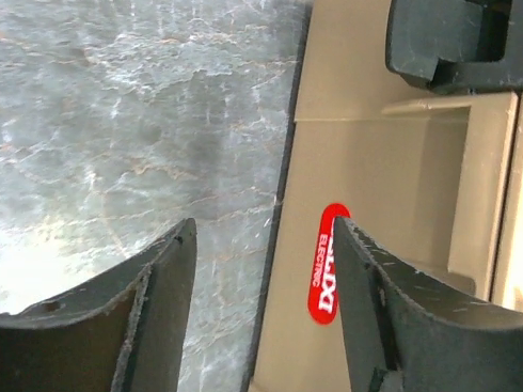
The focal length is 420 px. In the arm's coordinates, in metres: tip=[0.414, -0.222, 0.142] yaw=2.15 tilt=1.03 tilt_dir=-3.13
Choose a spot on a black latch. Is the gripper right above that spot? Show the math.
Black latch: at (518, 30)
Spot straight below the gripper: (120, 202)
Gap right in the image ≈ 0.099 m
Gap up in the image ≈ 0.078 m
Image right, in the arm's axes = (cos(yaw), sin(yaw)) = (cos(2.15), sin(2.15)) = (-0.547, 0.837)
Image up, in the arm's axes = (-sin(yaw), cos(yaw)) = (-0.837, -0.547)
Move = gap right × image right + gap up × image up = 0.099 × (-0.547, 0.837) + 0.078 × (-0.837, -0.547) = (-0.119, 0.040) m
Goal = tip + move = (0.414, -0.222) + (-0.119, 0.040) = (0.295, -0.182) m
Length of the move = √((-0.119)² + 0.040²) = 0.126 m
Lined up (within 0.02 m)? 0.126 ≥ 0.02, so no
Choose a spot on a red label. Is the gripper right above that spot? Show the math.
Red label: at (321, 303)
Spot straight below the gripper: (120, 202)
Gap right in the image ≈ 0.107 m
Gap up in the image ≈ -0.071 m
Image right, in the arm's axes = (cos(yaw), sin(yaw)) = (cos(2.15), sin(2.15)) = (-0.547, 0.837)
Image up, in the arm's axes = (-sin(yaw), cos(yaw)) = (-0.837, -0.547)
Move = gap right × image right + gap up × image up = 0.107 × (-0.547, 0.837) + (-0.071) × (-0.837, -0.547) = (0.001, 0.128) m
Goal = tip + move = (0.414, -0.222) + (0.001, 0.128) = (0.415, -0.094) m
Length of the move = √(0.001² + 0.128²) = 0.128 m
Lined up (within 0.02 m)? 0.128 ≥ 0.02, so no
